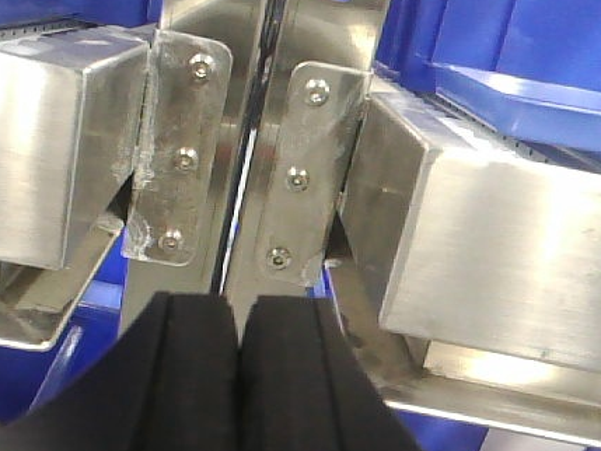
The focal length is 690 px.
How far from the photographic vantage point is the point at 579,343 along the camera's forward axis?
0.804 ft

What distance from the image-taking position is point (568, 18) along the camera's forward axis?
0.69 m

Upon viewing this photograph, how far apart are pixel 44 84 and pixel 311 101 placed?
0.508ft

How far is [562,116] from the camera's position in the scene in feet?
1.53

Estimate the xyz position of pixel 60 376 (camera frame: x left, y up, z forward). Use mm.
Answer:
(246, -155, 697)

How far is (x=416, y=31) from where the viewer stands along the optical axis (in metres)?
0.69

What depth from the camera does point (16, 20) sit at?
49.3cm

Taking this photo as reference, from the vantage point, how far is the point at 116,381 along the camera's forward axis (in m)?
0.08

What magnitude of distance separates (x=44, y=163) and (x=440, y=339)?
0.460 feet

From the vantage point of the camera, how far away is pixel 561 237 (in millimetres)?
231

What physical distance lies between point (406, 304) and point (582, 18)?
0.56m

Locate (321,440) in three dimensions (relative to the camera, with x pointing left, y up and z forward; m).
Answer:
(-0.002, -0.024, 0.080)

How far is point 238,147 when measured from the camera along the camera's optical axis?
1.143ft

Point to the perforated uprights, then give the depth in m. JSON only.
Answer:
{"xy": [321, 27], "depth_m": 0.322}

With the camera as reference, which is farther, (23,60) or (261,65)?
(261,65)

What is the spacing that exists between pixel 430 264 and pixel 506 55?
1.687ft

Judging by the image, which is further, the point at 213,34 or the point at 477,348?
the point at 213,34
